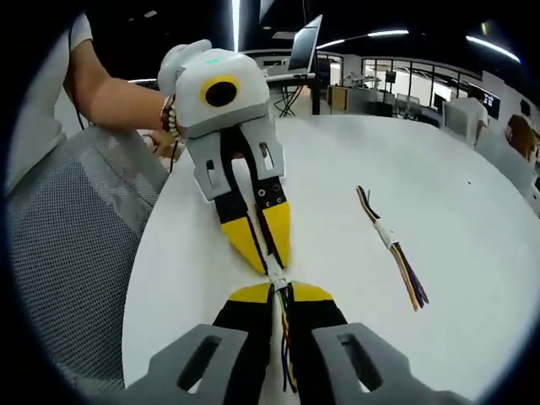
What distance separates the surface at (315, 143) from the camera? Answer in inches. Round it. Roughly 14 inches from the viewpoint.
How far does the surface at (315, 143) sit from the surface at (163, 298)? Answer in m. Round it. Around 0.36 meters, point to point.
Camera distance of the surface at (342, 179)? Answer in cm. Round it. Approximately 24 centimeters.
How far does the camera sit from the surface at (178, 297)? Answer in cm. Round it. Roughly 12 centimeters from the viewpoint.
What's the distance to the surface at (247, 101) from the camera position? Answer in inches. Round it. I'd estimate 5 inches.
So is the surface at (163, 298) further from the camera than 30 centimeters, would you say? No
